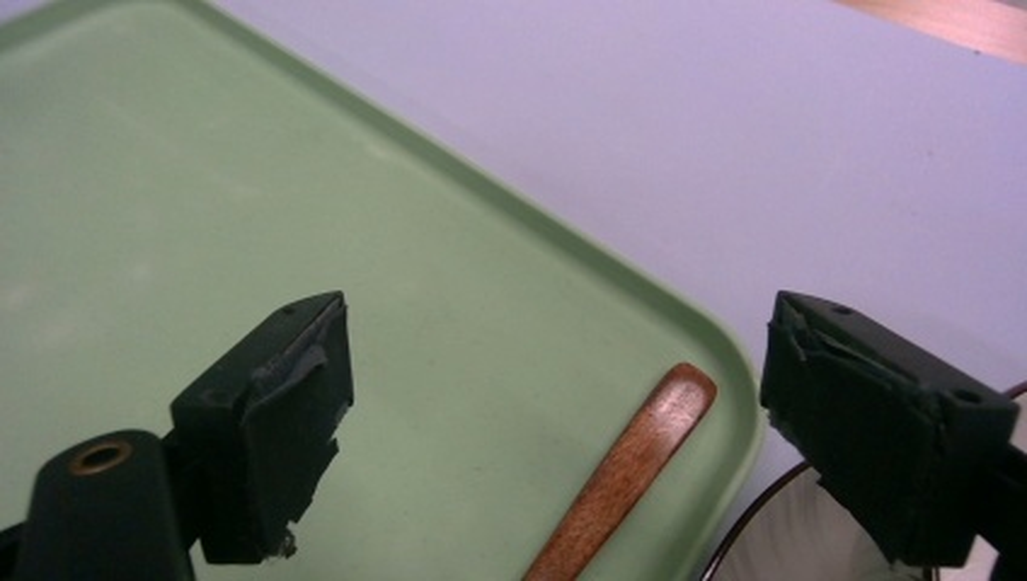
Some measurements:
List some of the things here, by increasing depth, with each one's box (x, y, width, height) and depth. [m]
brown wooden utensil: [523, 363, 194, 218]; 0.164 m
green tray: [0, 0, 763, 581]; 0.218 m

